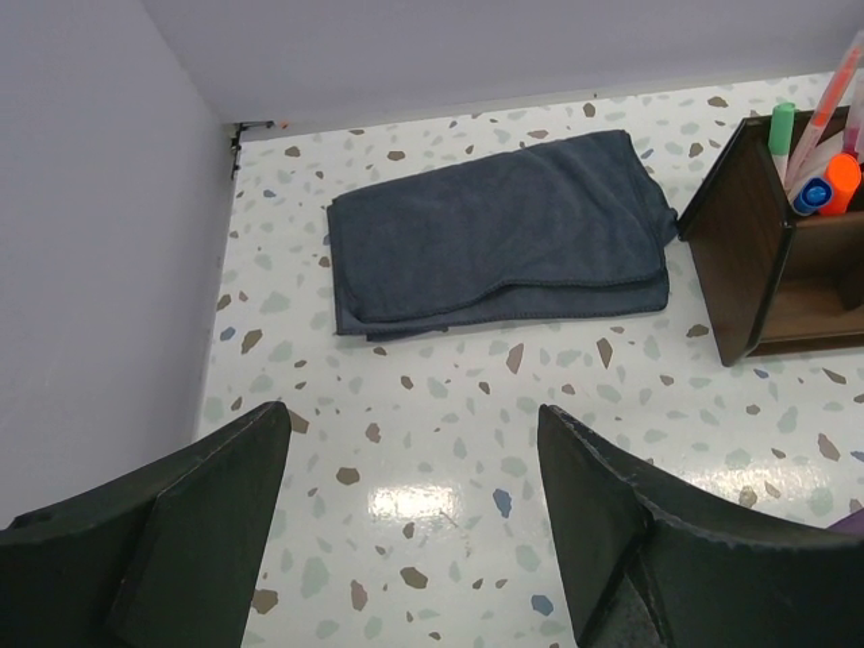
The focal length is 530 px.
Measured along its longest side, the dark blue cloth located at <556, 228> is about 313 mm.
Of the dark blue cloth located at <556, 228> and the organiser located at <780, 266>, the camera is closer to the organiser.
